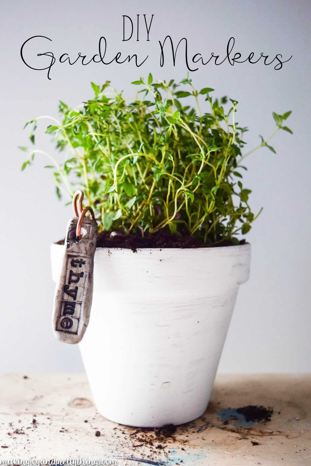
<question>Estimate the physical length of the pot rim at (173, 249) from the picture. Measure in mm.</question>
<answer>104 mm</answer>
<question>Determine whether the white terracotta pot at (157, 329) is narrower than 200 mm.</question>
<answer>Yes</answer>
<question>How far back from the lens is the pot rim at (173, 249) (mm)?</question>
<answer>290 mm</answer>
